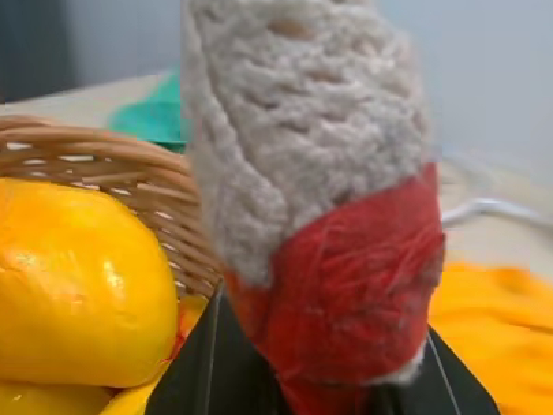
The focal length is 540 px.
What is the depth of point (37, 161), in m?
0.197
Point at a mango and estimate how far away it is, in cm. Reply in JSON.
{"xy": [17, 280], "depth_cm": 13.6}
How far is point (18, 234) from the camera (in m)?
0.142
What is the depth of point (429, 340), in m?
0.074
